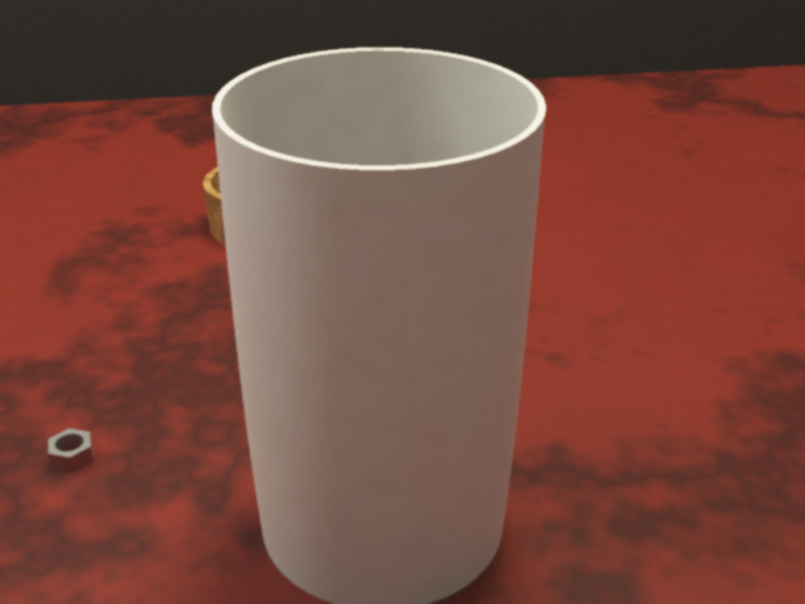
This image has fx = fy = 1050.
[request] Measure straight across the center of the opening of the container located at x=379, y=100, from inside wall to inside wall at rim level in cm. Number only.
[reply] 7.4
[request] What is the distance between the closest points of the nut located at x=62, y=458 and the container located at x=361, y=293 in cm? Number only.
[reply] 6.0
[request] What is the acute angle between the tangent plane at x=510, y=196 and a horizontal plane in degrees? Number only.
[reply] 90
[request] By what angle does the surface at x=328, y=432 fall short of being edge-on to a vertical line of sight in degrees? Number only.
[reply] 1
